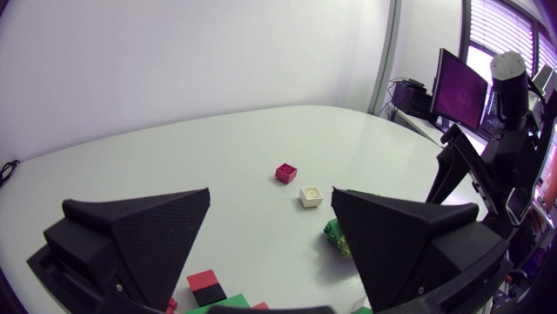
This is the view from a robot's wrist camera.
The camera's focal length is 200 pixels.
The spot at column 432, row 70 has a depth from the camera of 138.4 cm.
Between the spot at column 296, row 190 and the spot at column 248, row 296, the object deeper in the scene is the spot at column 296, row 190.
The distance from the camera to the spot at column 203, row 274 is 17.1 cm.
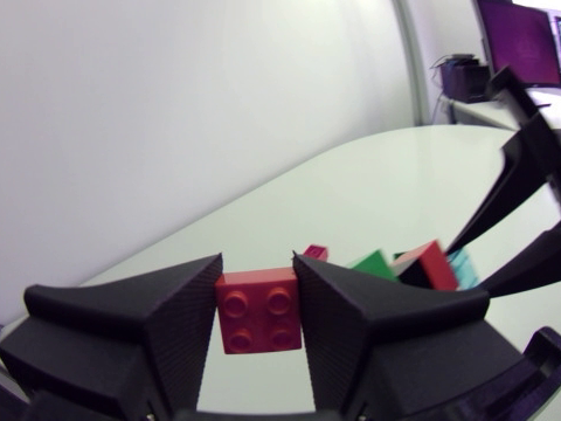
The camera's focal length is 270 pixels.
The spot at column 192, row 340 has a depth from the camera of 6.8 cm.
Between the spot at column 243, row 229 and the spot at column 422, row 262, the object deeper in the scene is the spot at column 243, row 229.
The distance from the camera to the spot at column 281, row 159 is 80.4 cm.
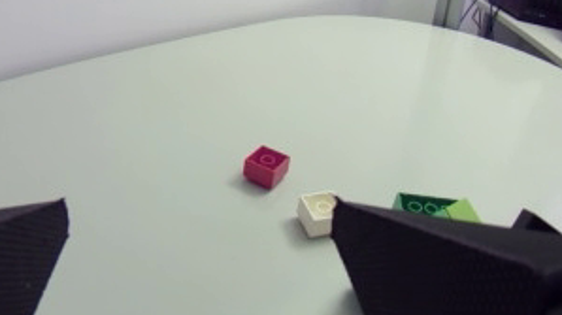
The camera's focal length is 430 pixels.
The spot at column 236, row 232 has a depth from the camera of 34.5 cm.
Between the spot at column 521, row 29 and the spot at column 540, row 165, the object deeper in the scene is the spot at column 521, row 29.
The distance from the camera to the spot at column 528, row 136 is 54.8 cm.
